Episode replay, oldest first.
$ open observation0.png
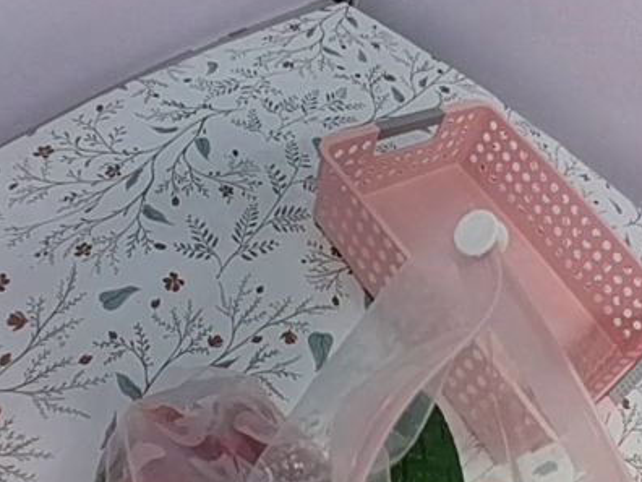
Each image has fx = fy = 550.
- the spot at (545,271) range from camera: 20.1 inches
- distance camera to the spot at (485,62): 28.9 inches
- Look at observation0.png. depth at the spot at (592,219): 18.2 inches
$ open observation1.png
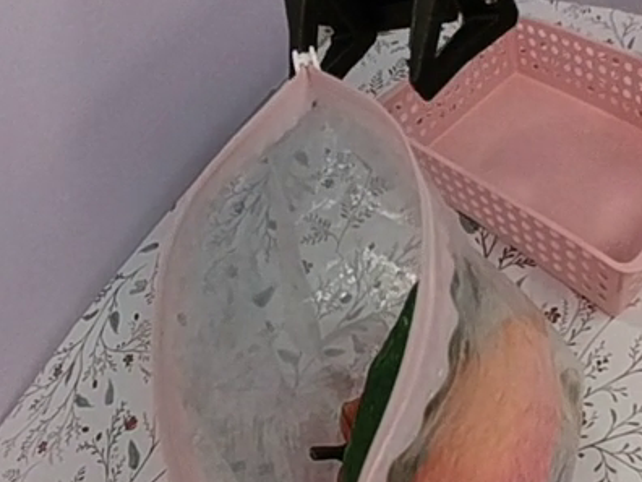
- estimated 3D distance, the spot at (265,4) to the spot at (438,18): 22.8 inches
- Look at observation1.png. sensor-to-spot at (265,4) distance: 28.2 inches
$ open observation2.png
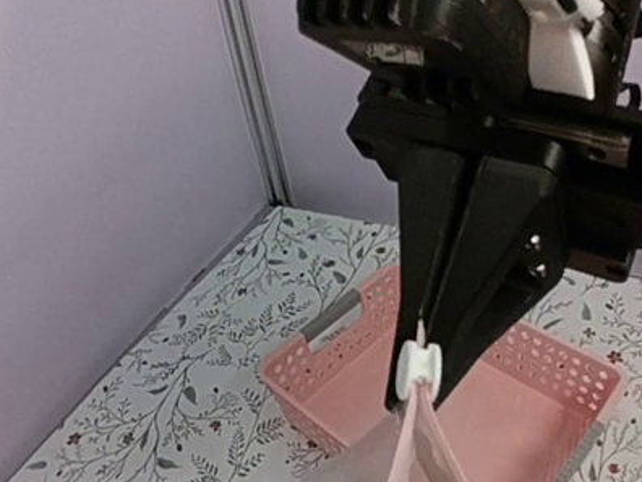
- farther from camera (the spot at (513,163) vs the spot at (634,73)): the spot at (634,73)
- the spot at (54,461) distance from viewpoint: 22.1 inches
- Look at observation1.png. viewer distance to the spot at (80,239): 23.9 inches
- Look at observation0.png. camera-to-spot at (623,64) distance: 23.9 inches
